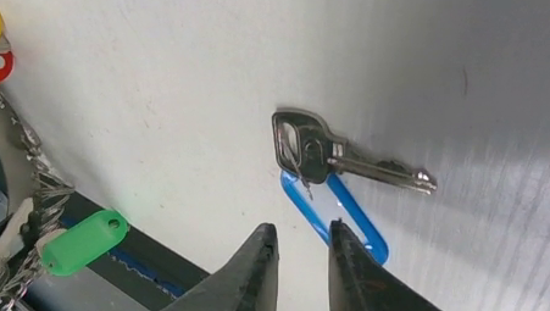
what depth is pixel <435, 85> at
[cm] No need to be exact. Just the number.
12
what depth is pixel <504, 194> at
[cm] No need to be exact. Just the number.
12
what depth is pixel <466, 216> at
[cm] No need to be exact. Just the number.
14
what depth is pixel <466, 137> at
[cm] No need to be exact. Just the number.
12
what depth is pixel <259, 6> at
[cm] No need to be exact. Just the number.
14
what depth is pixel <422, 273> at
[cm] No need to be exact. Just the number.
16
